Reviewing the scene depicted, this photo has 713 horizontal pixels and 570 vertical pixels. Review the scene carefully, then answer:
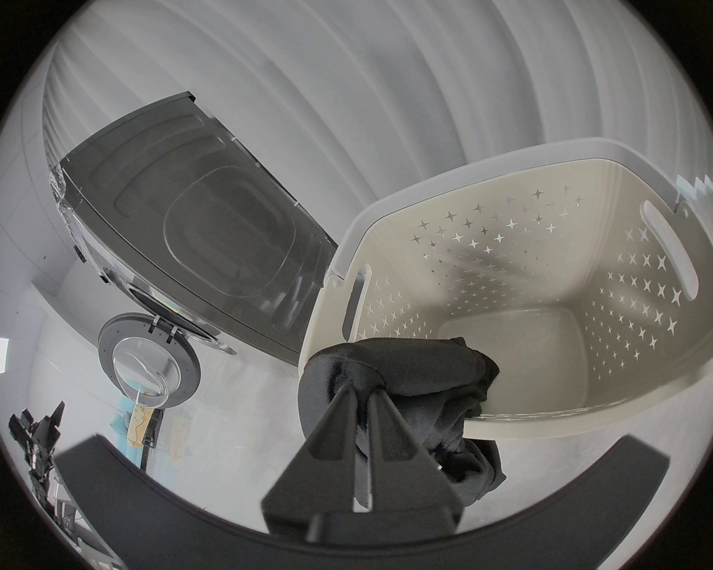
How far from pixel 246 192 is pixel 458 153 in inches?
19.69

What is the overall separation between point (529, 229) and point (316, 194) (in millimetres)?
524

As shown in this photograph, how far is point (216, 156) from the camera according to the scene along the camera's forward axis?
33.7 centimetres

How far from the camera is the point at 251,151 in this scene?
0.412m

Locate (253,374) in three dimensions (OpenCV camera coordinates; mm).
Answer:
(-528, 462, 852)

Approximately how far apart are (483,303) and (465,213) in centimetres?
23.6

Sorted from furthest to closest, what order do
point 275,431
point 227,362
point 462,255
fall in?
point 227,362
point 275,431
point 462,255

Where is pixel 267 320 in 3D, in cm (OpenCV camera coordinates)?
(-19.2, 7.7, 38.6)

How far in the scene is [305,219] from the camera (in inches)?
21.45

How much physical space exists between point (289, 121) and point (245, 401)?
3.729 ft

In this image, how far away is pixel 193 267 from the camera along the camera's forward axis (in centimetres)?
27.9

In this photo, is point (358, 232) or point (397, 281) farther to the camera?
point (397, 281)

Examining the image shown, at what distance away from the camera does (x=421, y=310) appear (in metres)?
0.398

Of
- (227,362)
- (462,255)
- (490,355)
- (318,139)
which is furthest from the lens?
(227,362)

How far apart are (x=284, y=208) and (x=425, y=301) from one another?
434mm

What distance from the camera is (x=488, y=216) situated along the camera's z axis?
22.6 centimetres

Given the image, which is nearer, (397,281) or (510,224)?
(510,224)

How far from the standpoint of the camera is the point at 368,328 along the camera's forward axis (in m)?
0.265

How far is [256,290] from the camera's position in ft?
1.243

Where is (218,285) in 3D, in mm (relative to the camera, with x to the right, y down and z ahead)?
(-262, 1, 313)

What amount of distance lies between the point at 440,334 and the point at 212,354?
1.830 m

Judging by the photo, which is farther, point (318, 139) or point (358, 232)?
point (318, 139)

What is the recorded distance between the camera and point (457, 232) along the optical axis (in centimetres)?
26.5
